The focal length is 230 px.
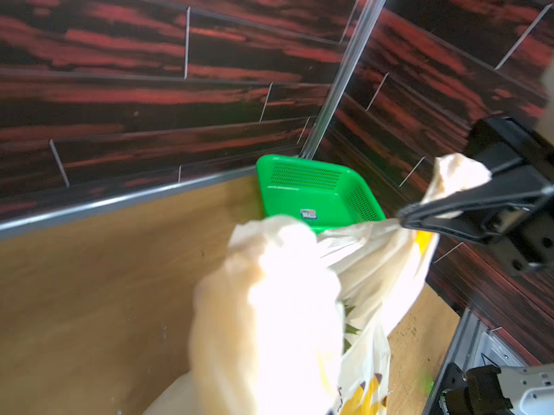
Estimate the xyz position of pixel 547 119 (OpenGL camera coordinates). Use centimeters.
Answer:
(18.1, 5.5, -14.6)

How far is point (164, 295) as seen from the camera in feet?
1.481

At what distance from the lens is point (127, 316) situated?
41.3 centimetres

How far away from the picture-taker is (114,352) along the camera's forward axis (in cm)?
37.6

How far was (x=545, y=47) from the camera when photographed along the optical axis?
44.0cm

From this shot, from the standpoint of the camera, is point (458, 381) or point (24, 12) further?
point (458, 381)

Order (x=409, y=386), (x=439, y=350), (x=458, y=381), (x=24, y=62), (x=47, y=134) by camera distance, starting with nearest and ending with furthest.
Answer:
1. (x=409, y=386)
2. (x=24, y=62)
3. (x=47, y=134)
4. (x=458, y=381)
5. (x=439, y=350)

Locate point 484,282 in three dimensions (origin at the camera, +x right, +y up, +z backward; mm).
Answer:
(575, -193, -610)

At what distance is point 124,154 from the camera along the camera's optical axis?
511 mm

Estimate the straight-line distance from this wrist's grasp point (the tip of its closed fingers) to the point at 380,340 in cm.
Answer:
13.6

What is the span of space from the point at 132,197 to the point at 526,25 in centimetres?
92.7

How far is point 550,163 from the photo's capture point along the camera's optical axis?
0.461 ft

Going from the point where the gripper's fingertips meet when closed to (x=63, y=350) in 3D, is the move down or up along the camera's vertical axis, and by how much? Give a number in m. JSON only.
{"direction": "down", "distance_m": 0.149}

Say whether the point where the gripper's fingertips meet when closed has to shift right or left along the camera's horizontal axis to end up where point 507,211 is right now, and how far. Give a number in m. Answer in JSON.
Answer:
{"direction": "right", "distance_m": 0.151}

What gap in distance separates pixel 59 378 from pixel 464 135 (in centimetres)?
90.8

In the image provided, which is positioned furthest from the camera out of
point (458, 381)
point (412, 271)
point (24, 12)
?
point (458, 381)

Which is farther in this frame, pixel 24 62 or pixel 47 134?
pixel 47 134

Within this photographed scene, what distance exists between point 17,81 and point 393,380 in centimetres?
79.0

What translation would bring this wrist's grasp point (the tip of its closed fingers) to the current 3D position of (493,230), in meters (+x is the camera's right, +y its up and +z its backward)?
(0.153, 0.036, -0.067)

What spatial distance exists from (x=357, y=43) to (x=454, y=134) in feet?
1.218

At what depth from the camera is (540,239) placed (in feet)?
0.484

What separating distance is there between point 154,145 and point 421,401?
594 mm

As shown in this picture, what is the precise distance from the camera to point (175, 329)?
421mm

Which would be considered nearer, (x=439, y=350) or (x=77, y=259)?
(x=77, y=259)

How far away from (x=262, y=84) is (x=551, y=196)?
0.585 meters

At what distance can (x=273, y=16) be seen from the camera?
0.495 m

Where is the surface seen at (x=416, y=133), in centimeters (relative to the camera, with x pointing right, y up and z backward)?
(40.0, 19.8, -64.6)
